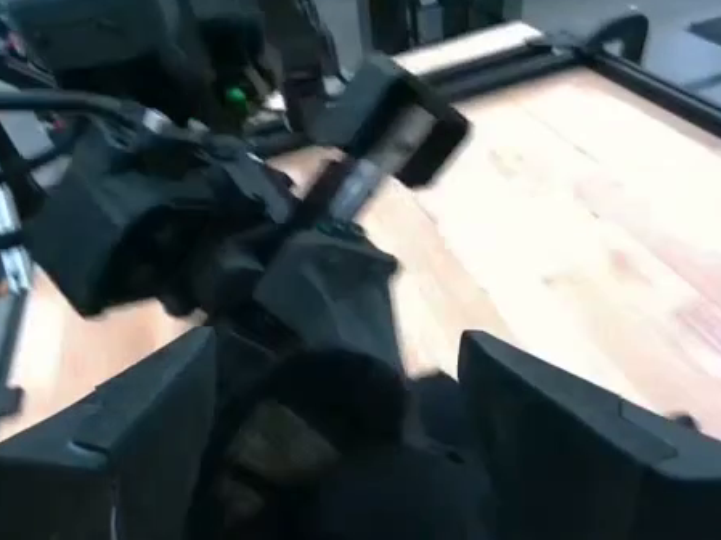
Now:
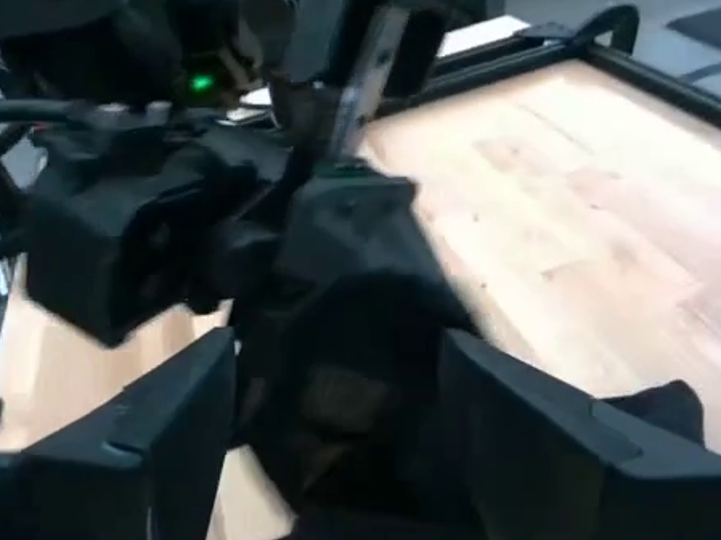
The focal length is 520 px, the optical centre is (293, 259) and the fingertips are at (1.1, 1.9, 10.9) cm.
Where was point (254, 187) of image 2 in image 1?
[259, 219]
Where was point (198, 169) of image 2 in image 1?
[214, 189]
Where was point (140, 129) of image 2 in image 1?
[176, 140]
